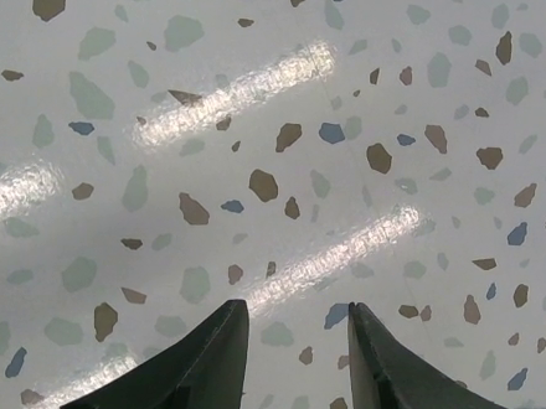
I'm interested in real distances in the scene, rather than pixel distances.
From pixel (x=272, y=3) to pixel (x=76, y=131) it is 12.2 centimeters.
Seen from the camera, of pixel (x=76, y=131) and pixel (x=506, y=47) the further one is pixel (x=506, y=47).
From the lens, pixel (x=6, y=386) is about 25.3 centimeters away.
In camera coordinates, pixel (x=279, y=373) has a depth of 28.0 centimeters.
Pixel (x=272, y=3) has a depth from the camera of 26.8 centimeters.
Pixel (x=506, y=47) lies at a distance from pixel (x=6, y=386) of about 34.4 centimeters.
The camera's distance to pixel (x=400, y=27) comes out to 28.2 centimeters.
